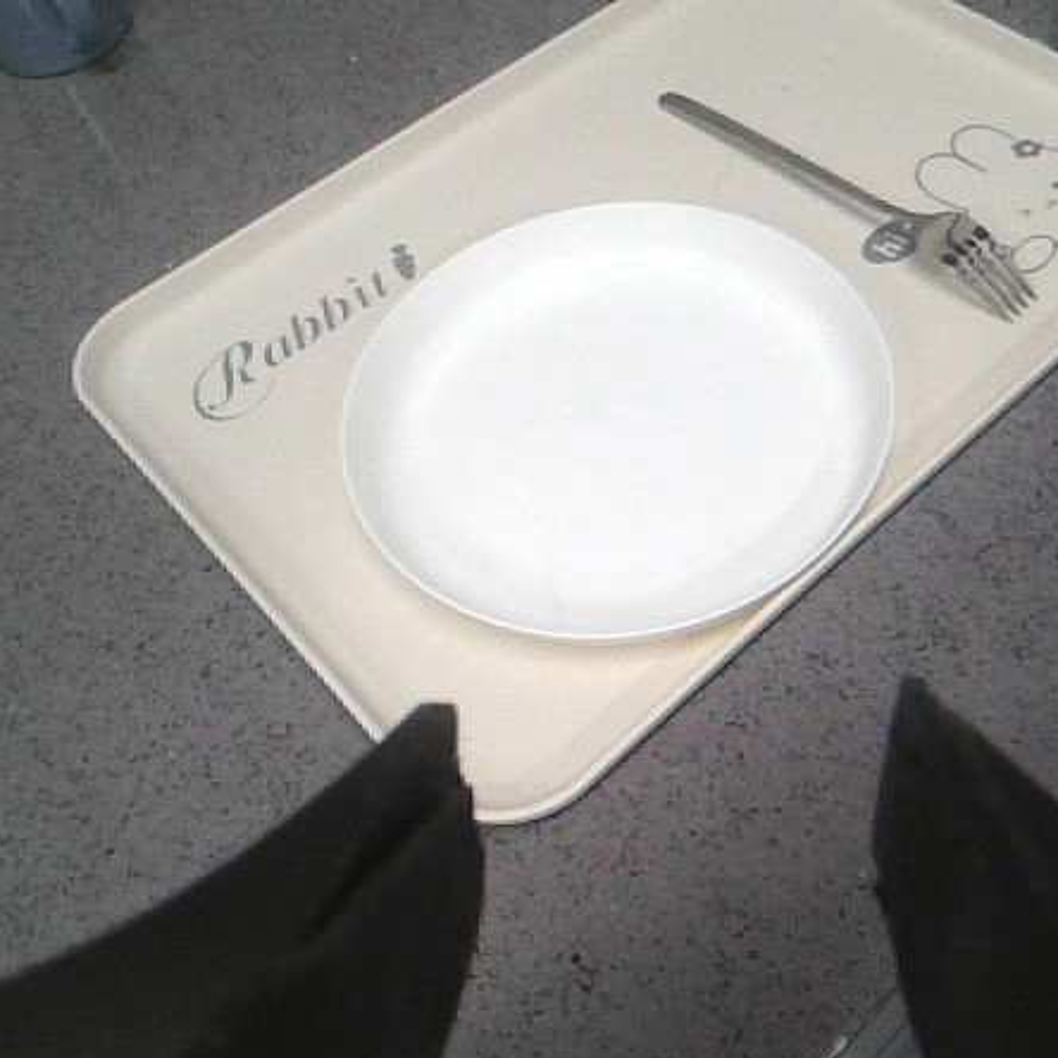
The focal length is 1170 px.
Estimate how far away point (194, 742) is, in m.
0.353
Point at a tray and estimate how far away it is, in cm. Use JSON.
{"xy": [218, 375], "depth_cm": 43.1}
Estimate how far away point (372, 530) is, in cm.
36.5
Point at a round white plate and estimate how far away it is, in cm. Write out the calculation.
Pixel: (615, 422)
Endpoints: (344, 420), (890, 420)
Size in pixels = 890 - 344 = 546 px
Physical size ≈ 18.1 cm
Distance from the camera = focal length * physical size / size in pixels = 1170 * 18.1 / 546 = 38.8 cm
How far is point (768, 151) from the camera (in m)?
0.474
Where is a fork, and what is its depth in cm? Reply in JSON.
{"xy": [949, 237], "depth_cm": 44.0}
